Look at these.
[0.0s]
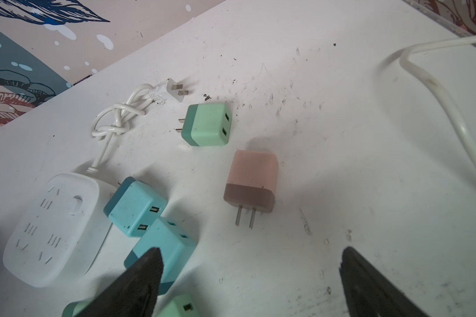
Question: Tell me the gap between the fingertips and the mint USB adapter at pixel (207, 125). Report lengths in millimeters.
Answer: From the fingertips, the distance to the mint USB adapter at pixel (207, 125) comes to 139 millimeters.

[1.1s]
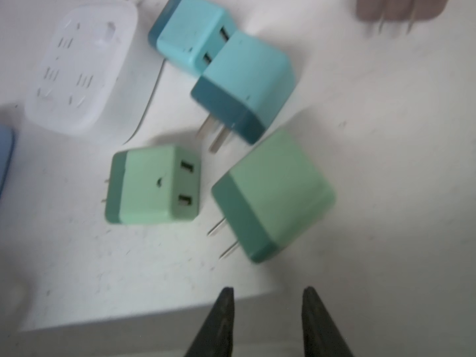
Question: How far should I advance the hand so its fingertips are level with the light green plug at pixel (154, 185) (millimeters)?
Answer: Measured along the approach axis, the fingertips are short of the light green plug at pixel (154, 185) by 40 millimeters.

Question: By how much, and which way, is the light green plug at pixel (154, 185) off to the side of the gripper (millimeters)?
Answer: The side offset from the fingertips to the light green plug at pixel (154, 185) works out to 58 millimeters to the left.

